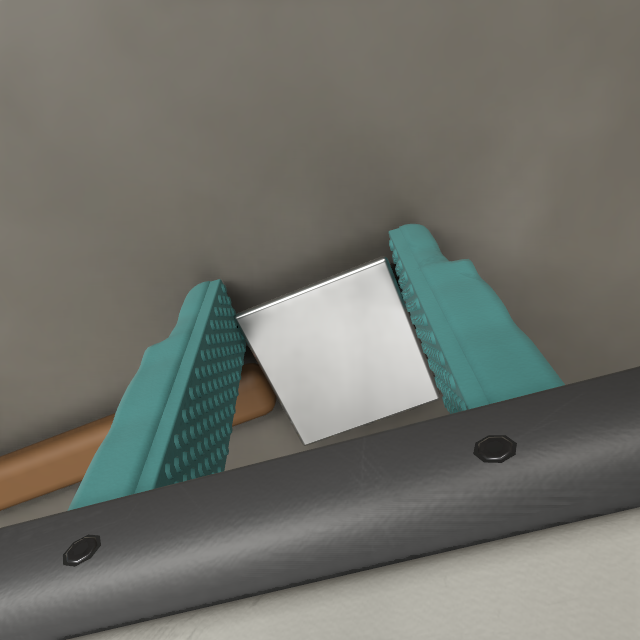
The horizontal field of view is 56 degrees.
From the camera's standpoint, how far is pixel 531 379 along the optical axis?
0.094 metres

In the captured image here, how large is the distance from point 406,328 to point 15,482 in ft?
0.464

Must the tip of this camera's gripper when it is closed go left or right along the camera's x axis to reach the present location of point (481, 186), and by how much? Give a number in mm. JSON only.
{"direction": "right", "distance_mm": 49}

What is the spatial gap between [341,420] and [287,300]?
4.8cm

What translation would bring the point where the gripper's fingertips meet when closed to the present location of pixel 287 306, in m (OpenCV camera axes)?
(-0.008, 0.005, -0.006)

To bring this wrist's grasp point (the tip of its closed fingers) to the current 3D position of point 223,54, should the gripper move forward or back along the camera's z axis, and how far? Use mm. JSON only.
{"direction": "back", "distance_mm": 26}

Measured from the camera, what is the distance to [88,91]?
162mm

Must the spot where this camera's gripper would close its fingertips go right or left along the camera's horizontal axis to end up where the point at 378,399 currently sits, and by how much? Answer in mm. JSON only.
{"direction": "right", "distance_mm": 21}

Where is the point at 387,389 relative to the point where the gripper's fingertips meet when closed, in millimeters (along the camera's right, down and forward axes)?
(24, 32, 9)

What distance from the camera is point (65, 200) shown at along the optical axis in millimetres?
175

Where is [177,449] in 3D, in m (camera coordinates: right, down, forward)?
(-0.027, 0.024, 0.112)

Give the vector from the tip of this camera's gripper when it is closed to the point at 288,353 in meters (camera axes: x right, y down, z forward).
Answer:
(-0.008, 0.020, 0.002)

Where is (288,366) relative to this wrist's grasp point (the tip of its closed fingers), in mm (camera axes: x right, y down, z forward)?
(-8, 24, 4)

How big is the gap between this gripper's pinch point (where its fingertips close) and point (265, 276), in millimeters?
16

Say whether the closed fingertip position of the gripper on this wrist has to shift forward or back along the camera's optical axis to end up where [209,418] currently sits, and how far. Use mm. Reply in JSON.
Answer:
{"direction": "back", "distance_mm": 50}

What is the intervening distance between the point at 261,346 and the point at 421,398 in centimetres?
5.6

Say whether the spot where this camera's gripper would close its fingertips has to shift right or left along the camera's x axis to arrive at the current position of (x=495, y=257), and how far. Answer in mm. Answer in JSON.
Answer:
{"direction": "right", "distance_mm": 56}

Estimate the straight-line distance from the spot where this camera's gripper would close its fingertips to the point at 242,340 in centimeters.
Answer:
2.8

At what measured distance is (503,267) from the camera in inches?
7.40

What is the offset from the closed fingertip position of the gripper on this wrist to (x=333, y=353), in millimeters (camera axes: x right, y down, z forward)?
(6, 20, 2)
